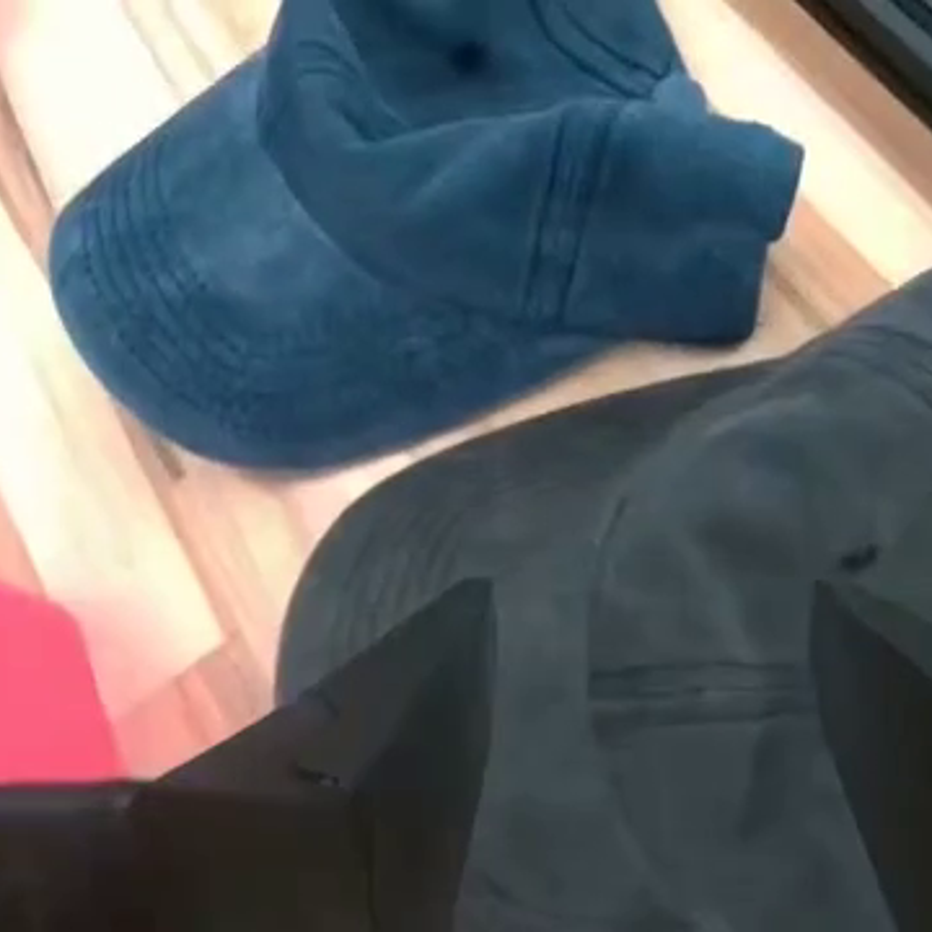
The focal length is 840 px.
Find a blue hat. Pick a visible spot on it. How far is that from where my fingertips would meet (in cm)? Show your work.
Where the fingertips would meet: at (663, 613), depth ~ 10.9 cm
Blue hat: at (418, 221), depth ~ 20.3 cm
Ahead = object depth - fingertip depth = 20.3 - 10.9 = 9.4 cm
Right of the fingertips ~ -5.0 cm
Down from the fingertips ~ -7.9 cm
Straight-line distance = sqrt(ahead**2 + right**2 + down**2) = sqrt(9.4**2 + (-5.0)**2 + (-7.9)**2) = 13.3 cm
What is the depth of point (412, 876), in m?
0.071
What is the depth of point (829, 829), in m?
0.192
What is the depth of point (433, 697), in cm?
7.4
